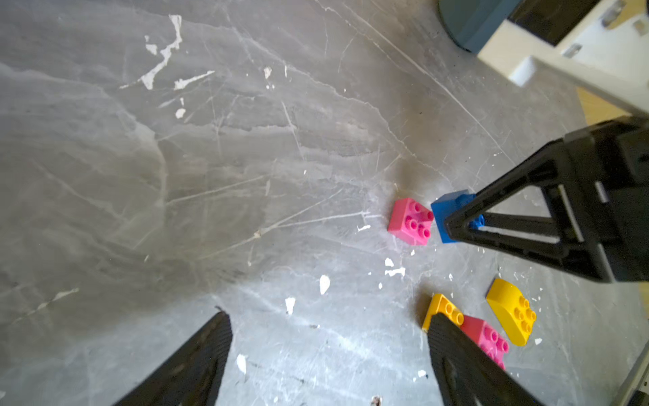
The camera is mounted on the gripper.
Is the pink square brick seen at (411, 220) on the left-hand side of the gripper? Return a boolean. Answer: False
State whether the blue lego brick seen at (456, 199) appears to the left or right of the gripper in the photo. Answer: right
